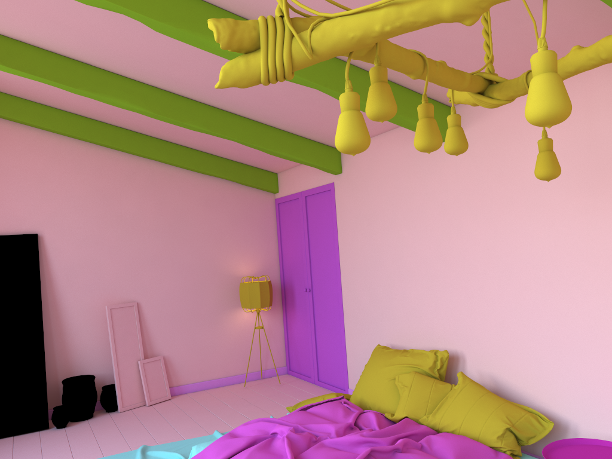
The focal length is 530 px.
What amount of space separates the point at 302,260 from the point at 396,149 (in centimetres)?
245

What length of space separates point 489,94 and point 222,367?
19.2ft

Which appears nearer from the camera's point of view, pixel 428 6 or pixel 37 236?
pixel 428 6

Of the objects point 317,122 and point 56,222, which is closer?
point 317,122

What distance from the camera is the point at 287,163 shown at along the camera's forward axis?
7137mm

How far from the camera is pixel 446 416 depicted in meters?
4.01

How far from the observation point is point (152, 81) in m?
5.11

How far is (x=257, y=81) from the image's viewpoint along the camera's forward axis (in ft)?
5.17

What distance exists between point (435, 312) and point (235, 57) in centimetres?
286

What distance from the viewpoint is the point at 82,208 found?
6581mm

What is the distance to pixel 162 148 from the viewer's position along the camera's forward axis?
274 inches

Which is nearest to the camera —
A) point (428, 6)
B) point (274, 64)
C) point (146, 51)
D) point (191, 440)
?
point (428, 6)

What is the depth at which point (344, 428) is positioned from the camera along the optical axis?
4002 mm

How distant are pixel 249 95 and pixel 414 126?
5.35 ft

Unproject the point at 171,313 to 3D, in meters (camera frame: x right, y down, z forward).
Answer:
(-1.79, 1.03, 7.02)

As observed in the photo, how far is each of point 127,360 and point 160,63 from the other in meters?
3.71

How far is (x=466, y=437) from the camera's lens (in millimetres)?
3719

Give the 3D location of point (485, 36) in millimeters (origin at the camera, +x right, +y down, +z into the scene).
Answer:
(814, -904, 2402)

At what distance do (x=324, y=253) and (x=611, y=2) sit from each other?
4508 millimetres

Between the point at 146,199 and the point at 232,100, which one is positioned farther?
the point at 146,199

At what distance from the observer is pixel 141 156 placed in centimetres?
695

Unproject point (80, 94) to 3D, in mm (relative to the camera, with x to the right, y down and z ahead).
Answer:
(-2123, -1332, 4988)

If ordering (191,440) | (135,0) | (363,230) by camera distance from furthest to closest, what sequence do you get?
(363,230), (191,440), (135,0)
